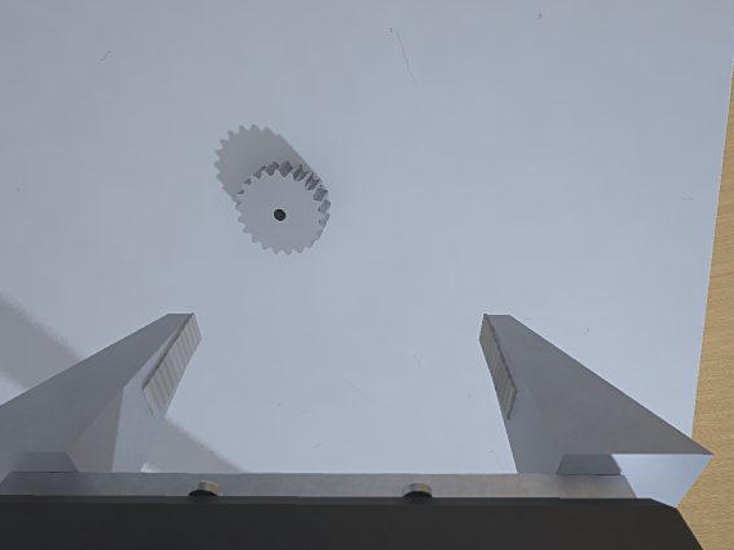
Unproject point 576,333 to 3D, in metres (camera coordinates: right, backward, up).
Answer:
(0.123, -0.227, -0.034)

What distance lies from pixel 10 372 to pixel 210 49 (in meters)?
0.292

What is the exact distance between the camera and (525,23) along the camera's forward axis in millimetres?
154

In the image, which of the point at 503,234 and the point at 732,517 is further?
the point at 732,517

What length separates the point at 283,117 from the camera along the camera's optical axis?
7.19 inches

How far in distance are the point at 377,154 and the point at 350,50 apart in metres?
0.046

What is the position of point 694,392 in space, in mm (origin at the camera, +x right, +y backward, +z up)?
(203, -240, -73)

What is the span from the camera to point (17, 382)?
305 mm

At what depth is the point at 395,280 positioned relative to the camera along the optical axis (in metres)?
0.222

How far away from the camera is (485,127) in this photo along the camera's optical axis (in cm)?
17.5

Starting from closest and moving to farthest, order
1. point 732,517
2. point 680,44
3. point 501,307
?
point 680,44, point 501,307, point 732,517

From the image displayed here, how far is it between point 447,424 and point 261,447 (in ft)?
0.488

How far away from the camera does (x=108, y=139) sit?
19.8 centimetres

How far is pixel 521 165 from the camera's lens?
0.182m

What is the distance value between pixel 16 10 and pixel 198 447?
29.9cm

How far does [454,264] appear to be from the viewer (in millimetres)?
212

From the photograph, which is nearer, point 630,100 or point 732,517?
point 630,100
